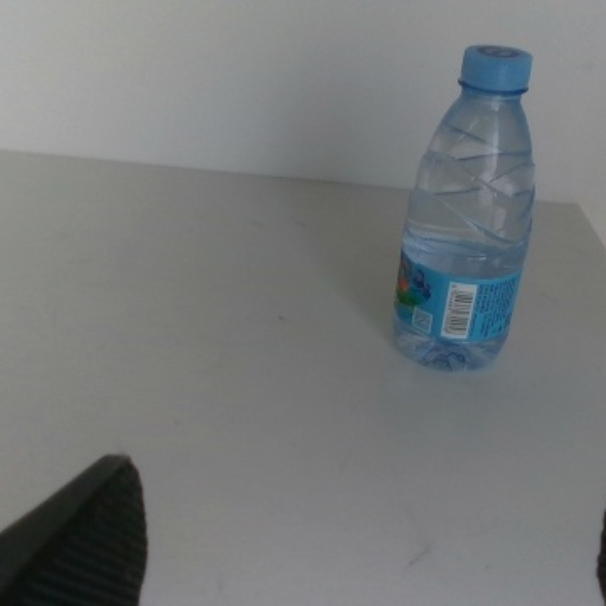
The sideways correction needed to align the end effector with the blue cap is 6.4 centimetres to the right.
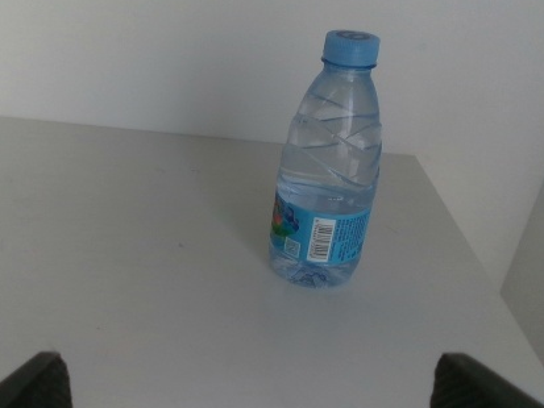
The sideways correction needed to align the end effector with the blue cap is 6.6 centimetres to the right.
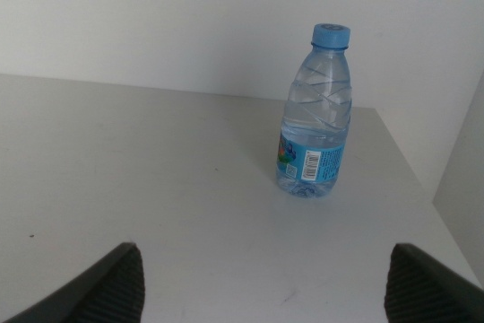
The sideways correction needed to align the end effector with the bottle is 5.9 centimetres to the right.
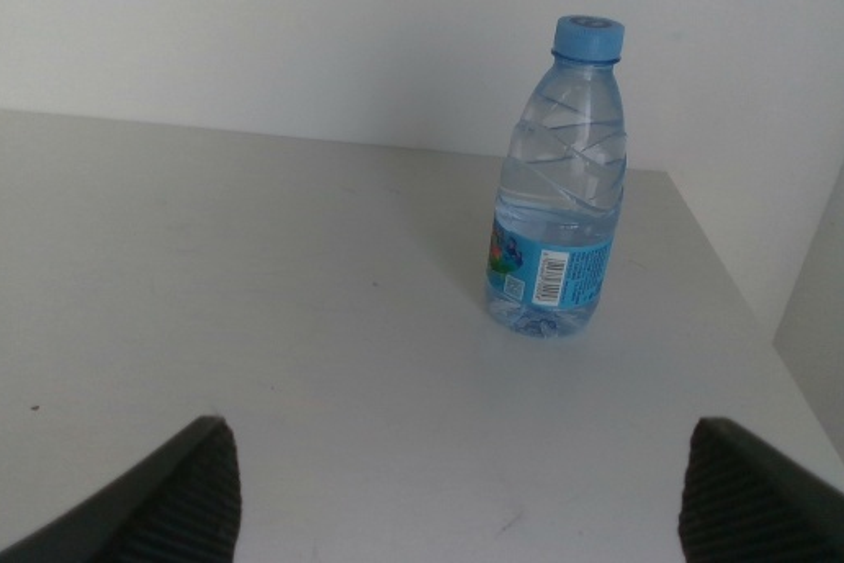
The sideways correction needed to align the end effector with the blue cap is 6.7 centimetres to the right.
